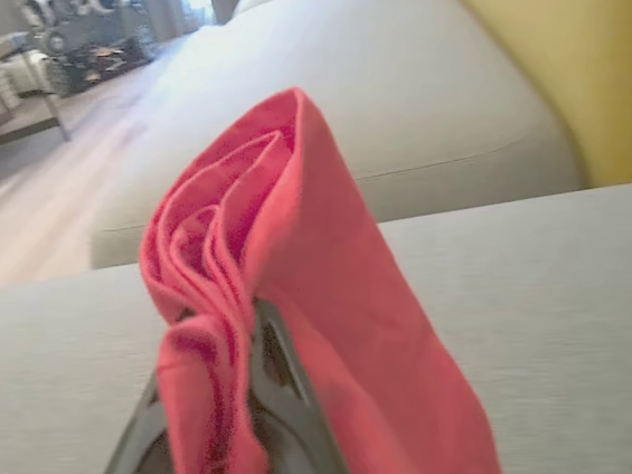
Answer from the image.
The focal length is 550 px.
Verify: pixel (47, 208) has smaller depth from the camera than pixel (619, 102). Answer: no
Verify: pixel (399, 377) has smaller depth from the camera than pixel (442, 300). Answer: yes
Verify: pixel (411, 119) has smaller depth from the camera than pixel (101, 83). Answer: yes
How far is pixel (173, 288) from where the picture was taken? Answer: 10.0 cm
